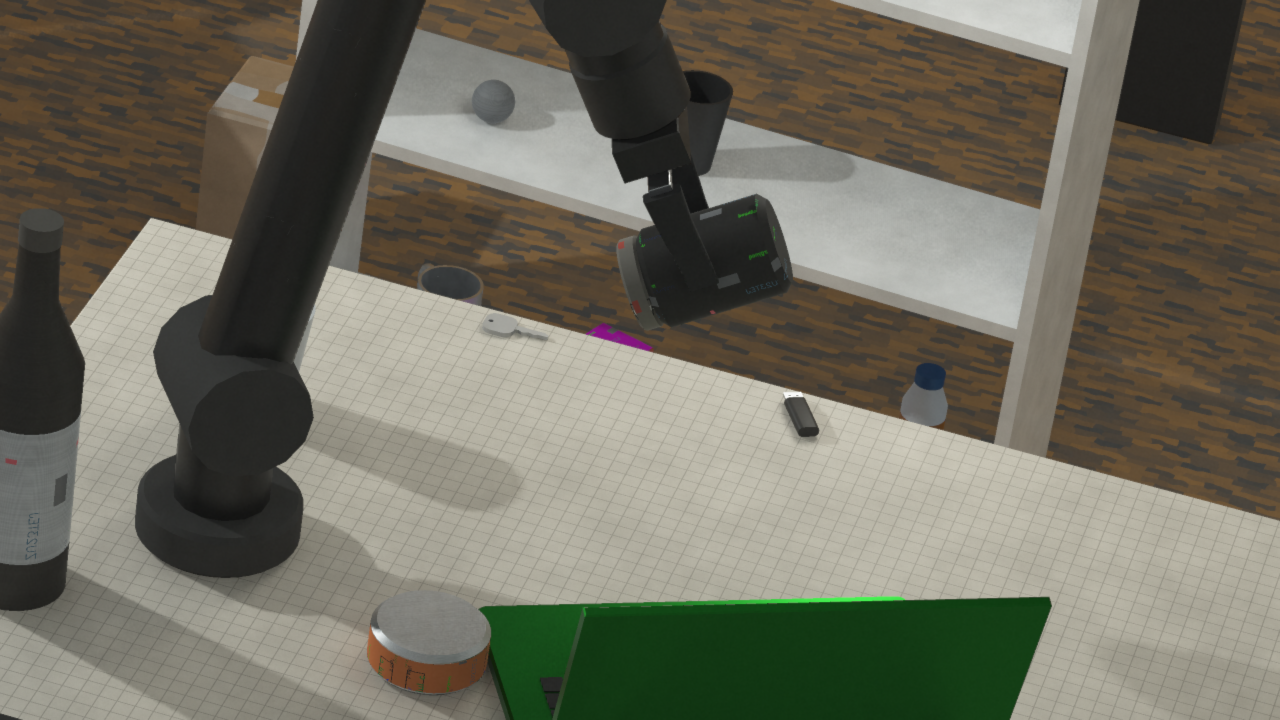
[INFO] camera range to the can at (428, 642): 13 ft
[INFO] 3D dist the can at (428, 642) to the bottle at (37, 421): 1 ft
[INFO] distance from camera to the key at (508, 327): 14 ft
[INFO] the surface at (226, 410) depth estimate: 13 ft
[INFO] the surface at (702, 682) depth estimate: 12 ft
